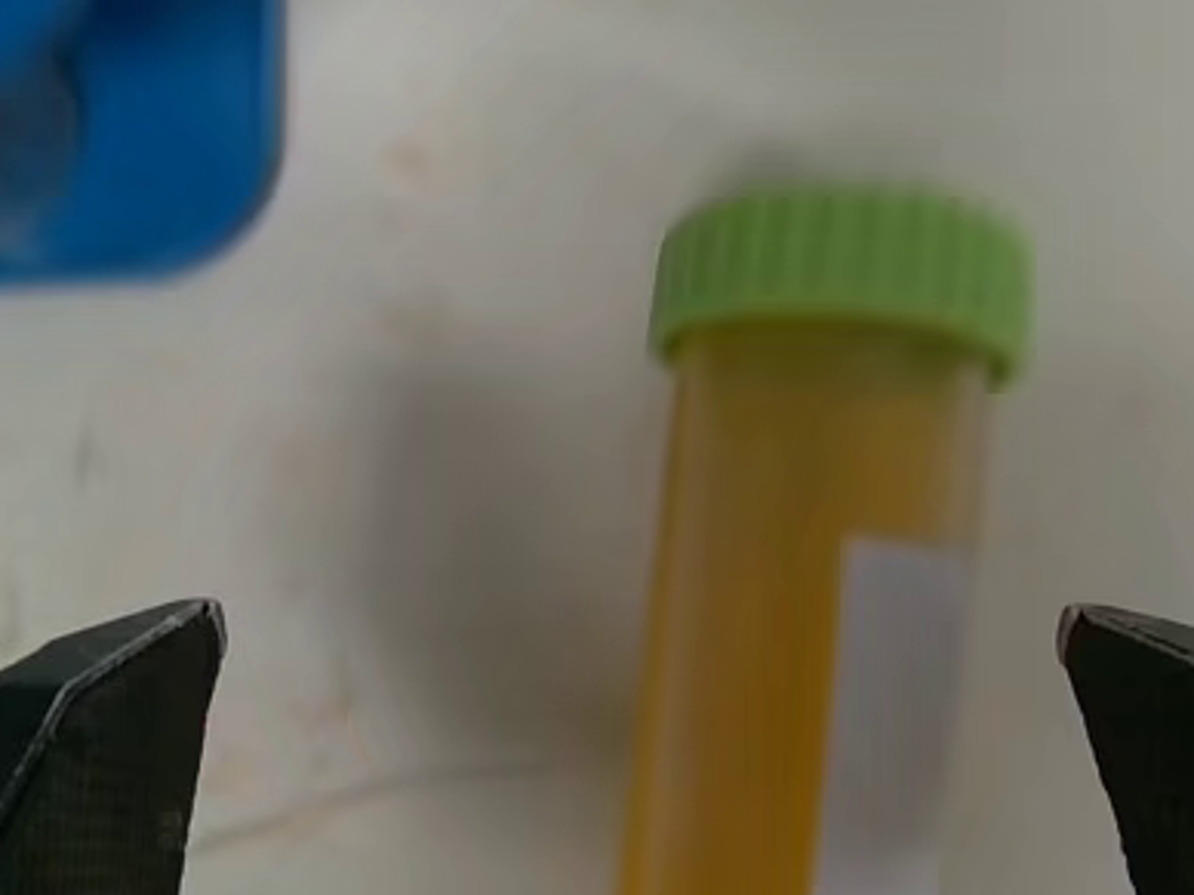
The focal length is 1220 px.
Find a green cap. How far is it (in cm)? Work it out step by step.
Pixel: (844, 275)
Endpoints: (661, 260), (1029, 290)
Size in the image = √((1029 - 661)² + (290 - 260)²) = 369 px
Actual size ≈ 3.4 cm
Depth = focal length · actual size / size in the image = 1220 · 3.4 / 369 = 11.2 cm
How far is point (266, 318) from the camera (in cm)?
14.0
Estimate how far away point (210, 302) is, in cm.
14.1
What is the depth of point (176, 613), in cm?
9.4
